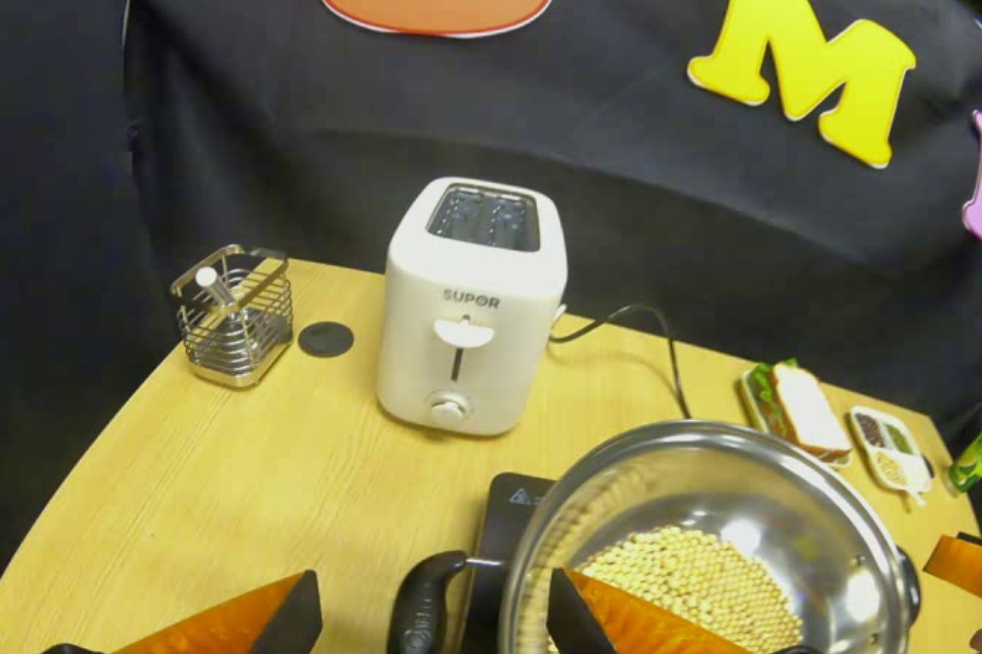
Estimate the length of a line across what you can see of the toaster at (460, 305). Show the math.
Real size ≈ 10.7 cm
Edge pixels: (385, 293), (553, 321)
Size in the image = √((553 - 385)² + (321 - 293)²) = 170 px
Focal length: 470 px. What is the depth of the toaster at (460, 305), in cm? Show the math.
Distance from the camera = focal length · real size / size in the image = 470 · 10.7 / 170 = 29.6 cm
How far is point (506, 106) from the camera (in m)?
0.412
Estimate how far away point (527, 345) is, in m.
0.298
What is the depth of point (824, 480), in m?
0.220
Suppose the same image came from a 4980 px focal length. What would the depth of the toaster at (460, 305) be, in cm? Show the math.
Distance from the camera = focal length · real size / size in the image = 4980 · 10.7 / 170 = 313.4 cm
